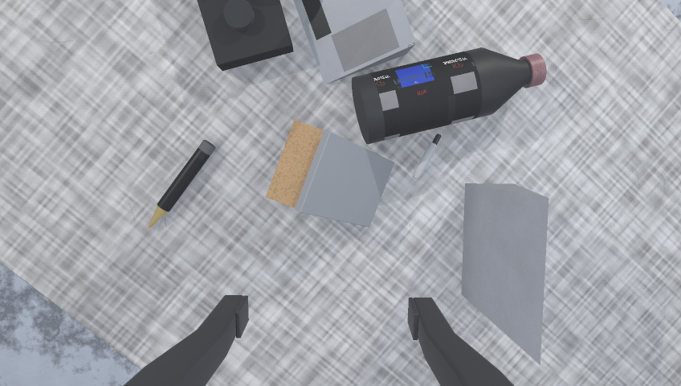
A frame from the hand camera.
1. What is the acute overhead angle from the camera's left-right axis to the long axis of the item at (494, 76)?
13°.
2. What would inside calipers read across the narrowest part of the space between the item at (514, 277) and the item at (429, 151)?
4.6 centimetres.
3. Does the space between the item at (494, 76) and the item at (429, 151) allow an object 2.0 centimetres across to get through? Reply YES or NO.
NO.
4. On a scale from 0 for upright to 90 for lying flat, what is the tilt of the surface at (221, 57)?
90°.
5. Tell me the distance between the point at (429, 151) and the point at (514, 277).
15.2 centimetres.
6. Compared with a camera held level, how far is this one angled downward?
83°.
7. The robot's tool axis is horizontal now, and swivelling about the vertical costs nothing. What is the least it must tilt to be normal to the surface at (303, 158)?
90°.
